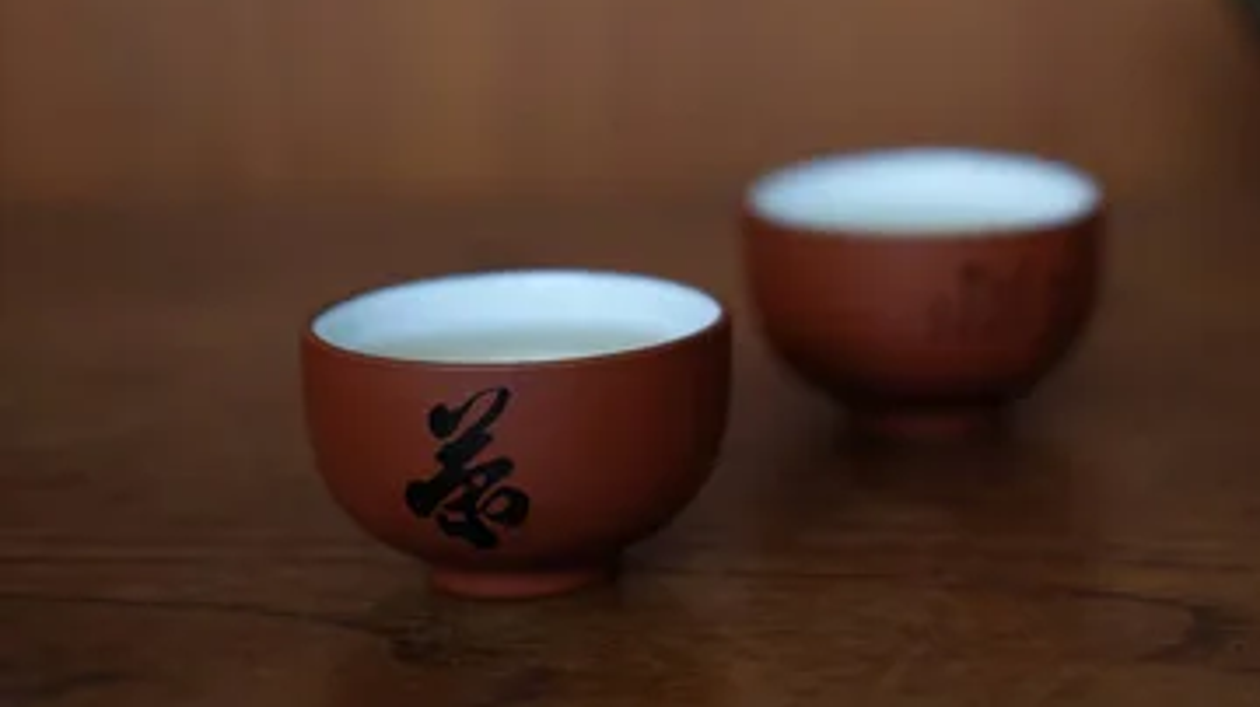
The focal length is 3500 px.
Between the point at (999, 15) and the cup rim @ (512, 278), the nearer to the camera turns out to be the cup rim @ (512, 278).
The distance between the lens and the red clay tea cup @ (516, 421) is 0.54 m.
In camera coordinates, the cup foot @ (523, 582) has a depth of 0.56 m.
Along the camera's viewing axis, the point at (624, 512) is 0.56 m out.
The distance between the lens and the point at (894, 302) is 0.63 m.
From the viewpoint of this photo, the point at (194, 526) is 0.59 m away.
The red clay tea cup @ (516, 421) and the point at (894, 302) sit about 0.10 m from each other.
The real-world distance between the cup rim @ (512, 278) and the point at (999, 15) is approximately 0.32 m.
